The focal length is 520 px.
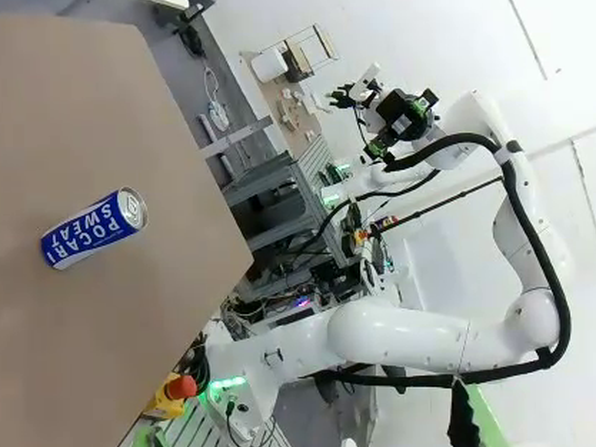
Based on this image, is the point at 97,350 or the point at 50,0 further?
the point at 50,0

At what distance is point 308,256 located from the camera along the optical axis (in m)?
2.889

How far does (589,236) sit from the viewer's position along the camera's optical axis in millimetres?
4229

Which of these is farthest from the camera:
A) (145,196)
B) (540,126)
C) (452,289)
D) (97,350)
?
(540,126)

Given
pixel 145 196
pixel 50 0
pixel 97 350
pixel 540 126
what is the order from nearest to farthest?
pixel 97 350
pixel 145 196
pixel 50 0
pixel 540 126

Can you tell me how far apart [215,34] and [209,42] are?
8.4 centimetres

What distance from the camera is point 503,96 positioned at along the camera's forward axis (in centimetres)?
395.2

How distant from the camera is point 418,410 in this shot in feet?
13.444

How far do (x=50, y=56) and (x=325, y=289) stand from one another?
8.222 feet

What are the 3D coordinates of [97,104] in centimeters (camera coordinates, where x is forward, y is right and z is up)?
(79.9, -32.7, 20.1)

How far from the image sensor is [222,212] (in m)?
1.098

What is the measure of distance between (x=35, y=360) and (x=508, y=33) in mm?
4154

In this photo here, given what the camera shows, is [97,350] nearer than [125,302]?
Yes

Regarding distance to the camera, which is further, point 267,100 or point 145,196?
point 267,100

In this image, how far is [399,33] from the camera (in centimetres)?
395.5

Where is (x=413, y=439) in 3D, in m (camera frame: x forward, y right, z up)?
(3.828, 0.944, -1.709)

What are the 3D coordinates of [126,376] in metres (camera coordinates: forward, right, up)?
(0.619, -0.220, -0.194)

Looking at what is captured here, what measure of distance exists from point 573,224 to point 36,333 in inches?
183.25

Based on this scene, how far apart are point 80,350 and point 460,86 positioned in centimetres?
400.8

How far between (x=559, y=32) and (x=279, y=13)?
230.0 centimetres

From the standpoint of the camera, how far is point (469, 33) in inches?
150.39

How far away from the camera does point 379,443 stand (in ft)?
13.012

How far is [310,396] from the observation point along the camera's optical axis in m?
3.526
